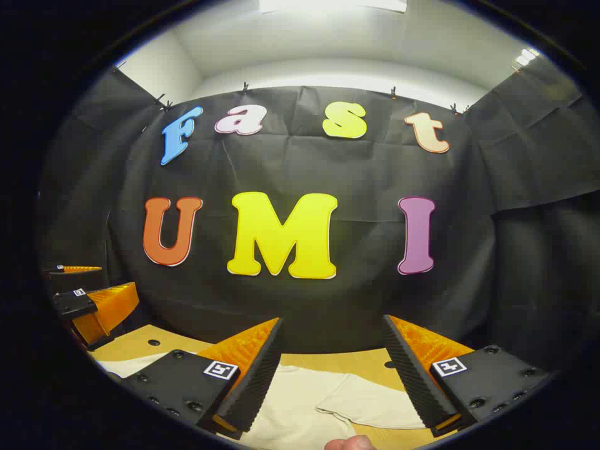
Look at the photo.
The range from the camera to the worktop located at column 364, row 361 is 20.7 in.
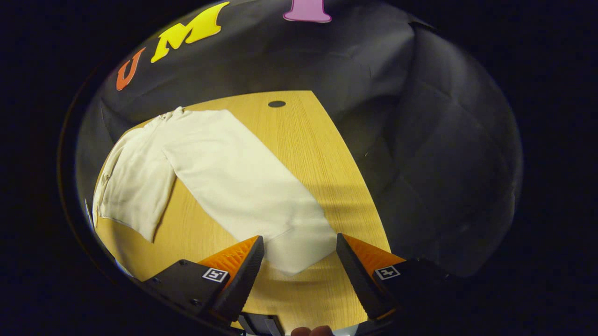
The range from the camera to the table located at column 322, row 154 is 10.9 in.
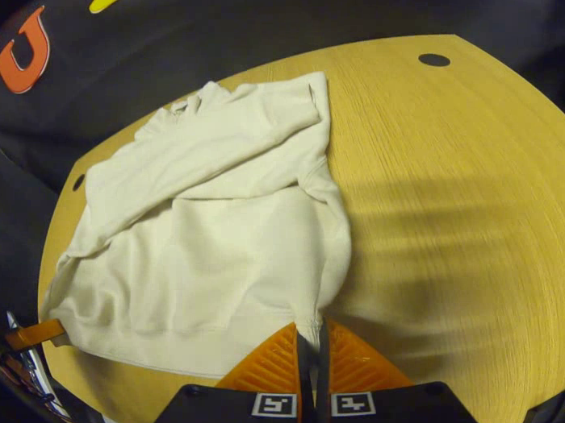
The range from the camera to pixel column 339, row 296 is 7.9 in.
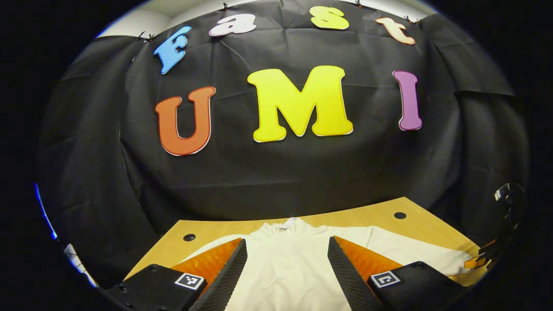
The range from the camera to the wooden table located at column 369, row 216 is 20.0 in.
